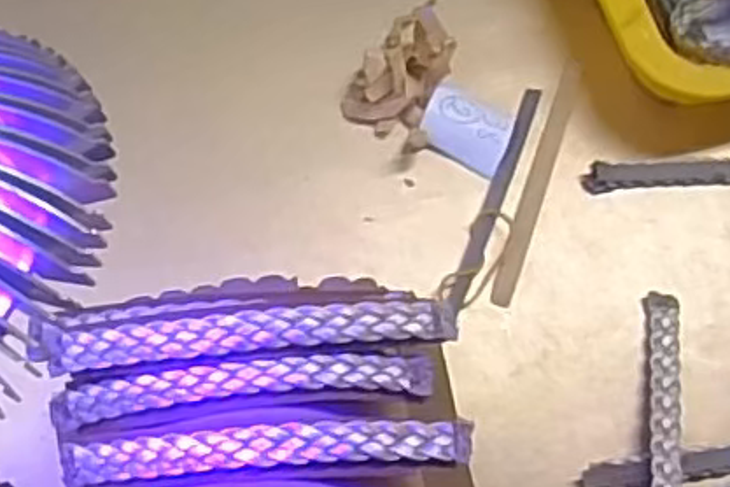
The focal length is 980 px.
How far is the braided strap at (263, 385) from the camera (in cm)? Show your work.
Edge pixels: (50, 409), (432, 368)
Actual size ≈ 12.3 cm
Size in pixels = √((432 − 50)² + (409 − 368)²) = 384 px
Depth = focal length × actual size / size in pixels = 980 × 12.3 / 384 = 31.4 cm
